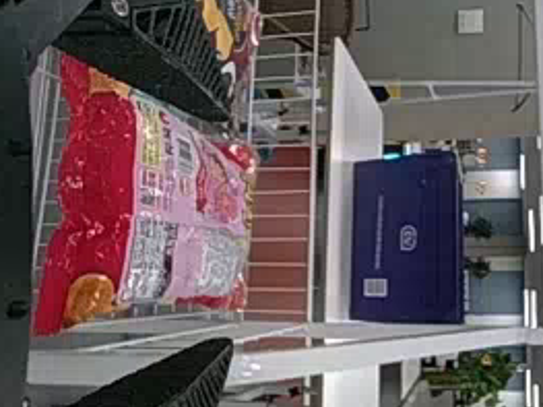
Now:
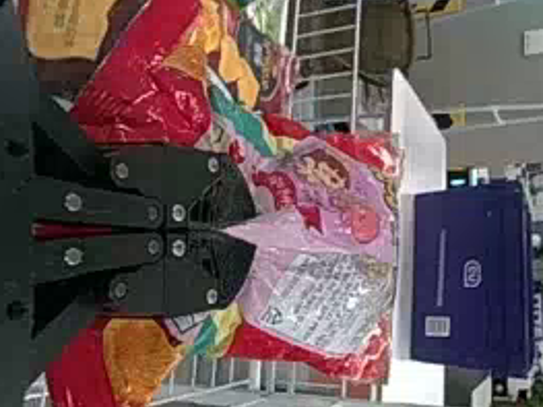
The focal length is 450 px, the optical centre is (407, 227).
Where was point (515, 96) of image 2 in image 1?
[448, 71]
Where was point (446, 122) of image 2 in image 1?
[383, 95]
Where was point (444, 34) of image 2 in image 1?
[385, 8]
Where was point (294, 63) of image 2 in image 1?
[258, 19]
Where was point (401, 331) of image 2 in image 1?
[341, 292]
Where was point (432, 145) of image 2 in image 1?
[370, 116]
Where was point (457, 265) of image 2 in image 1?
[394, 229]
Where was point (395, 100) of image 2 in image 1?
[336, 70]
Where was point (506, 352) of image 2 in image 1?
[440, 309]
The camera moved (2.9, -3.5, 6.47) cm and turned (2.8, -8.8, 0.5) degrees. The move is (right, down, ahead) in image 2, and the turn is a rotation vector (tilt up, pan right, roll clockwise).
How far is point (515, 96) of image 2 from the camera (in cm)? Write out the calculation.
In image 1: (448, 71)
Lens distortion: small
Corrected for the turn = (448, 71) rotated by (-2.8, 8.8, -0.5) degrees = (517, 91)
Disparity in y = 91 − 96 = -5 px, too small to triangulate
Depth ≈ 217.9 cm
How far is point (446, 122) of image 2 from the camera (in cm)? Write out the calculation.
In image 1: (383, 95)
Lens distortion: small
Corrected for the turn = (383, 95) rotated by (-2.8, 8.8, -0.5) degrees = (451, 118)
Disparity in x = 451 − 446 = 5 px, too small to triangulate
Depth ≈ 227.7 cm
